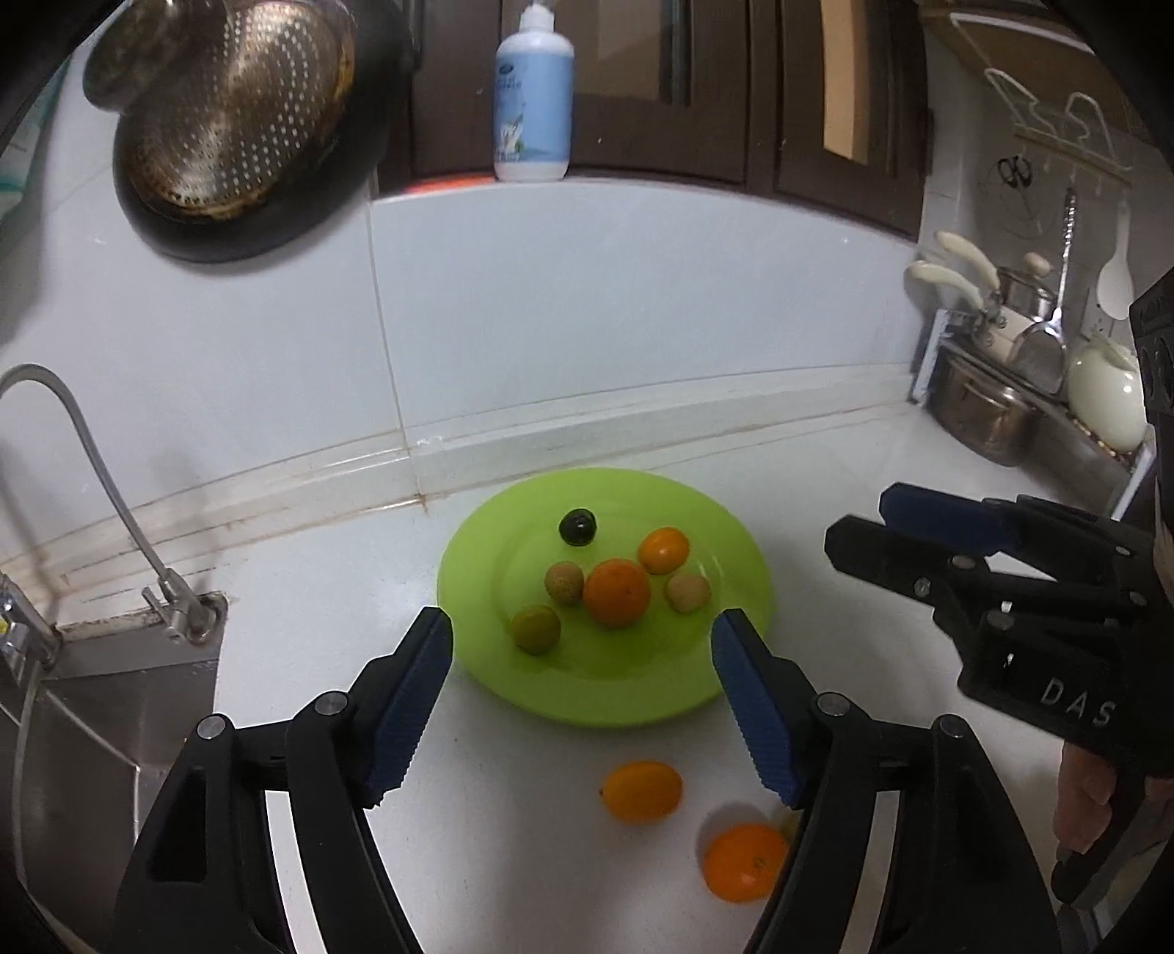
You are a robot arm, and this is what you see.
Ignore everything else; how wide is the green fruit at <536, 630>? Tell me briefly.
Somewhere near 29 millimetres.
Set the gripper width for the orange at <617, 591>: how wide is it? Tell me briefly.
Probably around 39 millimetres.
